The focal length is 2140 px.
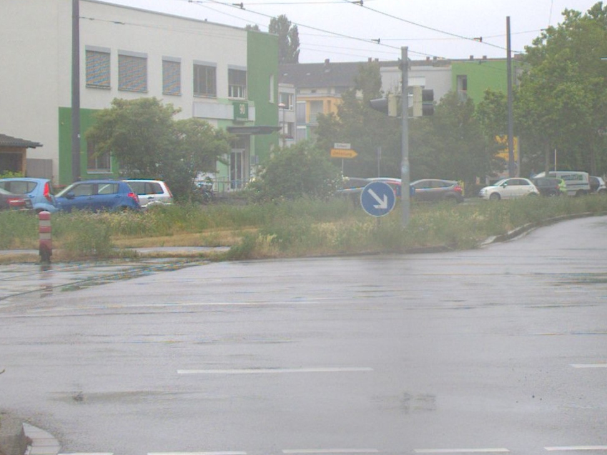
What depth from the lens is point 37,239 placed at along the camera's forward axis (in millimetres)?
41632

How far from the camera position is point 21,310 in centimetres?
2229

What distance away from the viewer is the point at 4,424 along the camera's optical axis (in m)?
11.4

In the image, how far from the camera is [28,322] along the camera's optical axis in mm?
20106

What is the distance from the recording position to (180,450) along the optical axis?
1136 centimetres

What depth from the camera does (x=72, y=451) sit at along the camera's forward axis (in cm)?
1129

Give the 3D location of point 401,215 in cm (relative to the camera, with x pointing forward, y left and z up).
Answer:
(3610, -165, 21)

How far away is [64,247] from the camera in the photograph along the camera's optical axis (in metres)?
41.4

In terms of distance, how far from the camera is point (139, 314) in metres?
21.0

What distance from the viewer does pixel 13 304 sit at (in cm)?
2328

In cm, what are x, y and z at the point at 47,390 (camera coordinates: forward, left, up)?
(1436, 171, -108)

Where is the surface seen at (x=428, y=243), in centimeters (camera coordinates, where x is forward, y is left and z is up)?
(3589, -209, -26)
